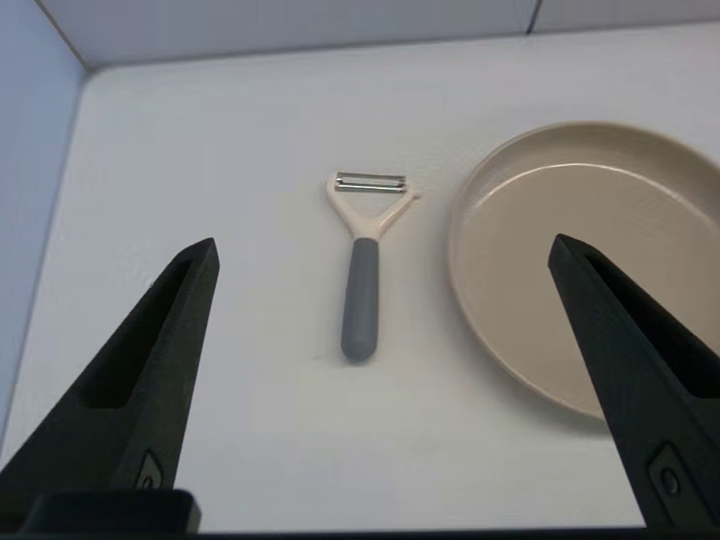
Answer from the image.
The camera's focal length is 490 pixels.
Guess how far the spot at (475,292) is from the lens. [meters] 0.333 meters
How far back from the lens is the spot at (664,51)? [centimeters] 42.4 centimeters
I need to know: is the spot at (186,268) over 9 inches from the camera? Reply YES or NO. NO
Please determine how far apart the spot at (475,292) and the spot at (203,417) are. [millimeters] 200 millimeters
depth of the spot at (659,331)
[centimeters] 9.3 centimeters
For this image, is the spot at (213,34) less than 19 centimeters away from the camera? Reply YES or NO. NO
